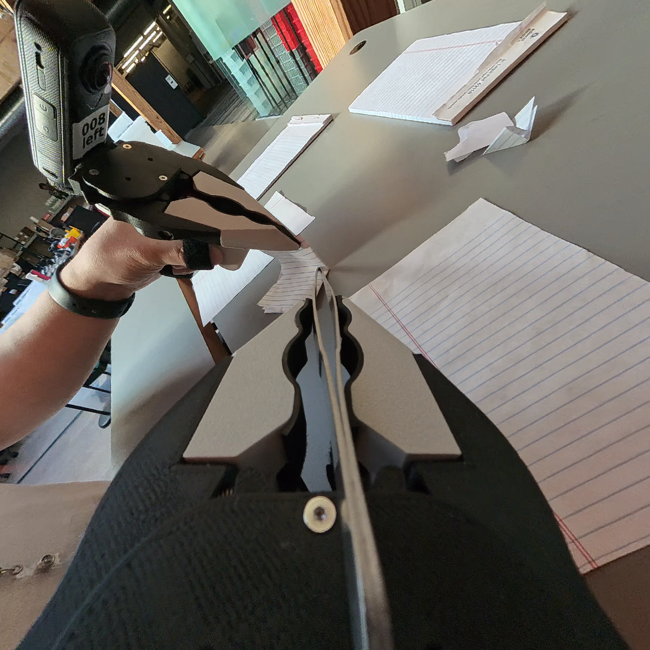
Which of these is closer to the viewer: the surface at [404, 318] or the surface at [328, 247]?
the surface at [404, 318]
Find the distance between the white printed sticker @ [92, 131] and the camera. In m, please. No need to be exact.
0.19 m
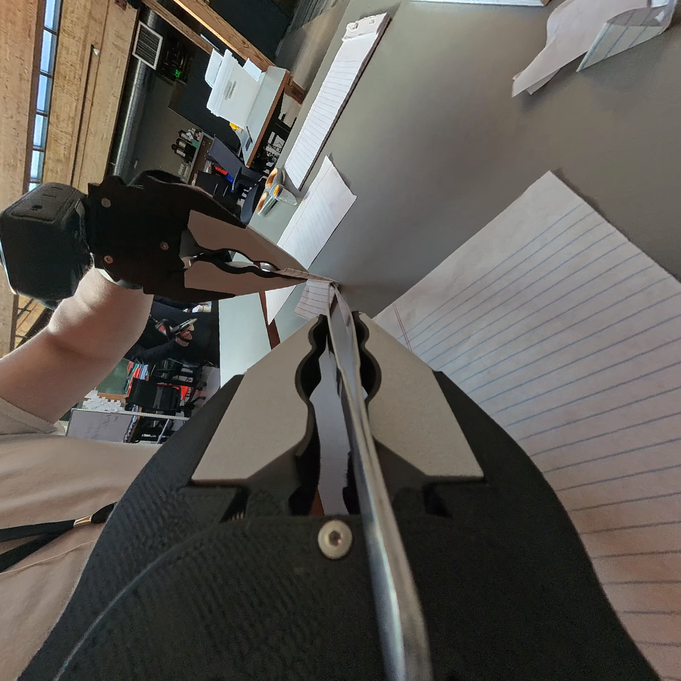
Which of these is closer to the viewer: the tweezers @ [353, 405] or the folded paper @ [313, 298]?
the tweezers
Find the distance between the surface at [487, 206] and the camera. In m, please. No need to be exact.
0.16 m
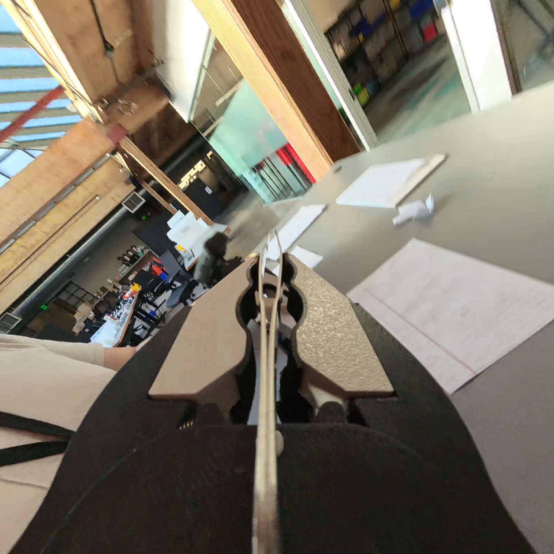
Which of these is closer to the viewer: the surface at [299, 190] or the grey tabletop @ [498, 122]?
the grey tabletop @ [498, 122]
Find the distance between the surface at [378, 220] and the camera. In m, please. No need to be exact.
0.44 m
